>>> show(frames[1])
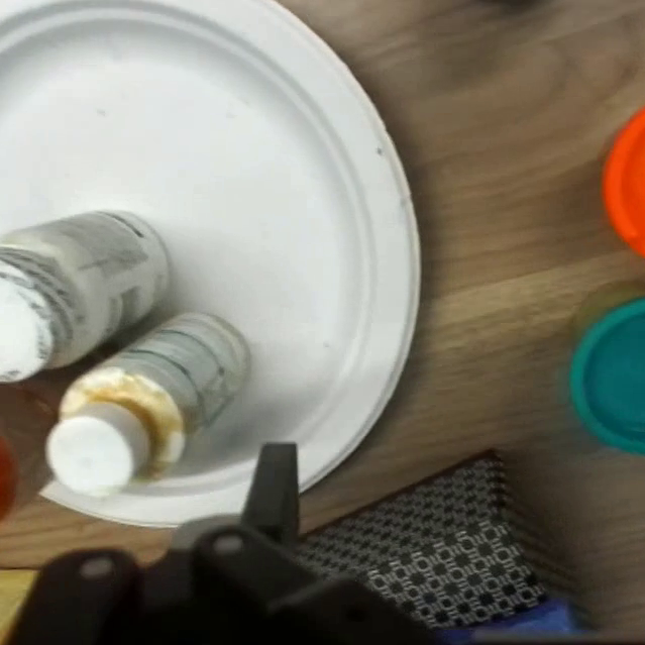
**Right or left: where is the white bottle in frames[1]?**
left

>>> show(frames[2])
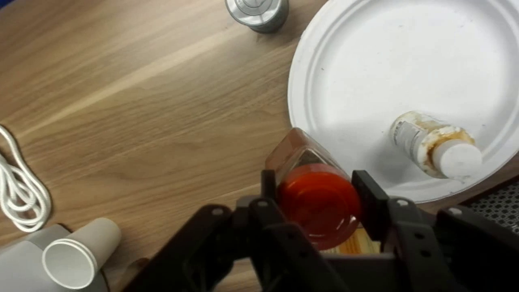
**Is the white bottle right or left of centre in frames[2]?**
right

